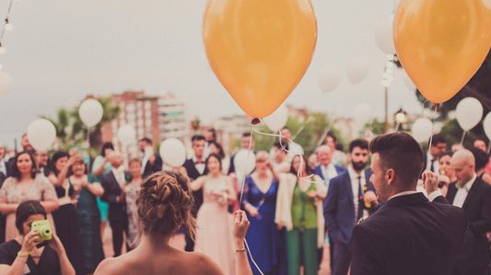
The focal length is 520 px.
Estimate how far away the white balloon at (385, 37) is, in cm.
509.0
